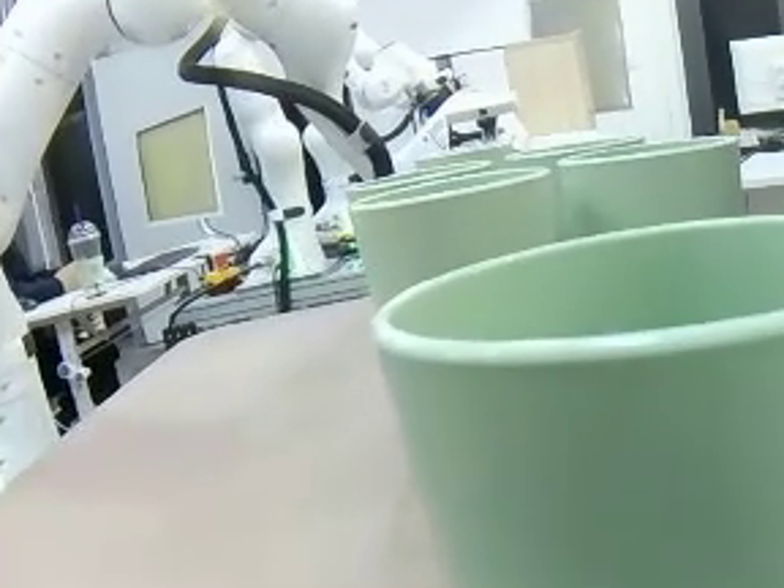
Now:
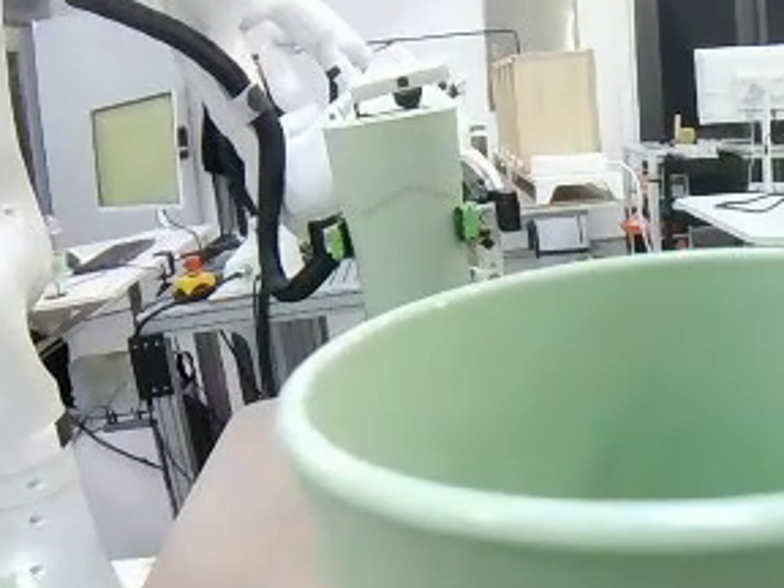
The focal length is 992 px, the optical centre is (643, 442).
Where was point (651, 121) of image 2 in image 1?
[702, 117]
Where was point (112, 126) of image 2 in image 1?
[155, 145]
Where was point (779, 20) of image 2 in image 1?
out of view
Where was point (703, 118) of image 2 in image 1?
[744, 108]
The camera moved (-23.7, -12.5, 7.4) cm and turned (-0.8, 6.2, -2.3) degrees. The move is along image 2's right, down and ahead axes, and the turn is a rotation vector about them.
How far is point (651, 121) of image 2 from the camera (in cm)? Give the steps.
In image 1: (702, 117)
Lens distortion: too large to triangulate
Depth by eye: about 519.1 cm
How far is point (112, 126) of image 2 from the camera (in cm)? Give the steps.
In image 1: (155, 145)
Lens distortion: too large to triangulate
Depth by eye: about 254.0 cm
